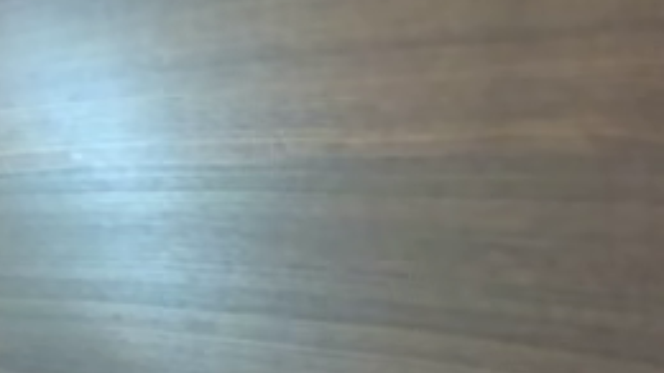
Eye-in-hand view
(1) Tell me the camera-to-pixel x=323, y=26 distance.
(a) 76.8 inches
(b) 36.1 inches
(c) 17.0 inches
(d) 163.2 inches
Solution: (c)
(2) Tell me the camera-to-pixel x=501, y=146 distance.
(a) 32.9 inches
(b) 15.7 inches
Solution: (b)
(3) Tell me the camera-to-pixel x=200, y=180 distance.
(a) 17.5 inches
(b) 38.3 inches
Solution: (a)
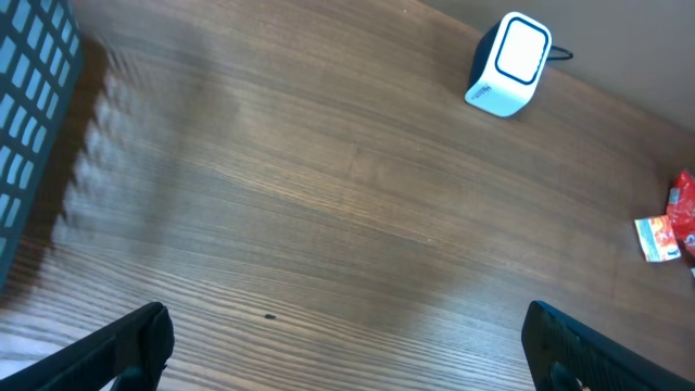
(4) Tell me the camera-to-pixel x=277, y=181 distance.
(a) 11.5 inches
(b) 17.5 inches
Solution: (b)
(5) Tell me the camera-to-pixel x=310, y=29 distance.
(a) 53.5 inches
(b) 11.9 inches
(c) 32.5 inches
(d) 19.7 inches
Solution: (d)
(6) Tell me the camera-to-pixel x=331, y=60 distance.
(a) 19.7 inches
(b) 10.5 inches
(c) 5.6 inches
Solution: (a)
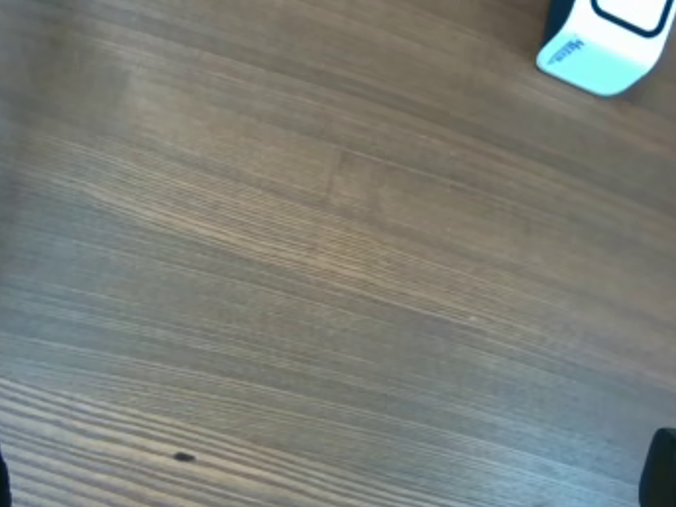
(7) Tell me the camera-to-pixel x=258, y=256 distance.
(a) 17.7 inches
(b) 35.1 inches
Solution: (a)
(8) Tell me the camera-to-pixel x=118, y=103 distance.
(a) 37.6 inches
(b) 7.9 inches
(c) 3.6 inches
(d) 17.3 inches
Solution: (d)
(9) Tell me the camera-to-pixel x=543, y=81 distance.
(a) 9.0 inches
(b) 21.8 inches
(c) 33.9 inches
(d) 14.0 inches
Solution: (b)
